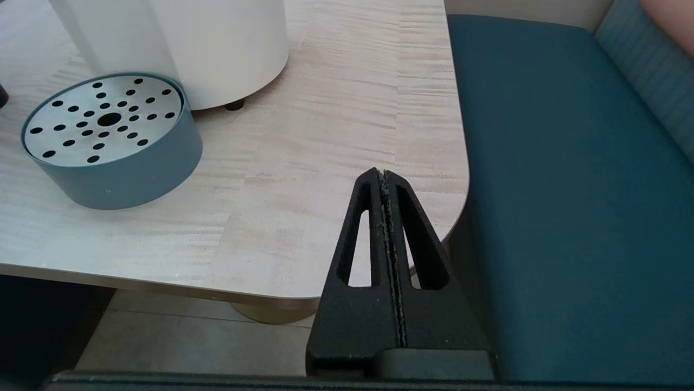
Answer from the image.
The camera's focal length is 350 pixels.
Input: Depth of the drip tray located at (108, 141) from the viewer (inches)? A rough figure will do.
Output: 11
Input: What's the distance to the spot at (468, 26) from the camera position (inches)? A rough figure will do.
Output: 43
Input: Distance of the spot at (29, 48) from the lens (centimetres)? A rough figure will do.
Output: 44
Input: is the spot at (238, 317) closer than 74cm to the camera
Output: no
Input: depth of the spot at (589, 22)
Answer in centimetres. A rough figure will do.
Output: 117
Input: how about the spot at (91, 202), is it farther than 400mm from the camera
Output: no
